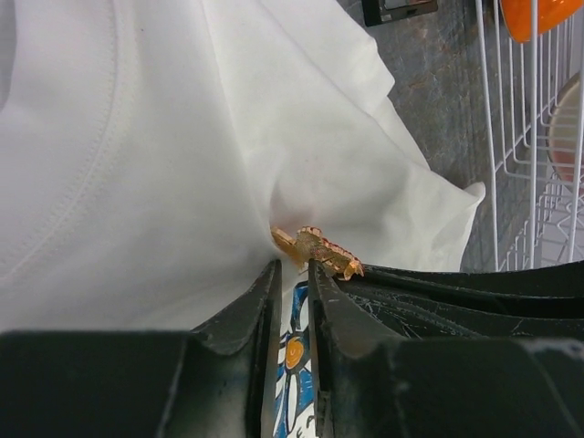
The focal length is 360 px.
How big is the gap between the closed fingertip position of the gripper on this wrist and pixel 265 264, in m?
0.01

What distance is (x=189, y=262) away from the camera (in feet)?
0.44

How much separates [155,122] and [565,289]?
0.16 meters

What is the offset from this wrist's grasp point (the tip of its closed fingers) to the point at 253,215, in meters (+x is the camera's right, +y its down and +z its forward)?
(-0.016, -0.020, -0.005)

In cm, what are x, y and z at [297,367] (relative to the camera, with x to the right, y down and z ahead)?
(0.0, 7.5, 18.1)

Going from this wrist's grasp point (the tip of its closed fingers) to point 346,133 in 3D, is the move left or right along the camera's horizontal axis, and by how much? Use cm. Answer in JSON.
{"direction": "right", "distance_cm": 2.5}

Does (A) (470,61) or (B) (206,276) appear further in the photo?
(A) (470,61)

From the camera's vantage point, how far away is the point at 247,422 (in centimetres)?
7.0

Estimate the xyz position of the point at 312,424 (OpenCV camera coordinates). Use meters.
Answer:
(0.009, 0.116, 0.201)

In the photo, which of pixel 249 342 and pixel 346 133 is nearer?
pixel 249 342

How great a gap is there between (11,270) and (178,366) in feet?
0.28

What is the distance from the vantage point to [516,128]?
0.38 m

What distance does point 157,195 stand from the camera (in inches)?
4.74

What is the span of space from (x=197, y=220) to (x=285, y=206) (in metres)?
0.05

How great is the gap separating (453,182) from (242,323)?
26.7 cm

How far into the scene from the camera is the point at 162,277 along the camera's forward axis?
127 mm

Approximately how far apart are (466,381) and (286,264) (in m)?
0.14

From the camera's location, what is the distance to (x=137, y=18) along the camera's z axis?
10.1cm

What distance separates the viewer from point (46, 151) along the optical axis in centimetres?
9.5

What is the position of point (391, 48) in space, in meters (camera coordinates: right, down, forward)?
(0.056, -0.102, 0.211)

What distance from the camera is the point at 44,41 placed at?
90 millimetres

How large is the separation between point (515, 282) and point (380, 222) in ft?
0.28

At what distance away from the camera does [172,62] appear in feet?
0.37

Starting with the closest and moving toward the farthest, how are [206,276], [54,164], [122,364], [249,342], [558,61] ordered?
[122,364], [249,342], [54,164], [206,276], [558,61]

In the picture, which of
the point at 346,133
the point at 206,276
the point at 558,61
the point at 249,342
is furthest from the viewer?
the point at 558,61

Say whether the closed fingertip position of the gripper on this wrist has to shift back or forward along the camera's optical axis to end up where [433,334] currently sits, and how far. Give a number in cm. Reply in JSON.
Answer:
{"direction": "back", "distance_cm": 2.1}

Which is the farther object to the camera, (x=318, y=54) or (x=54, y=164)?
(x=318, y=54)
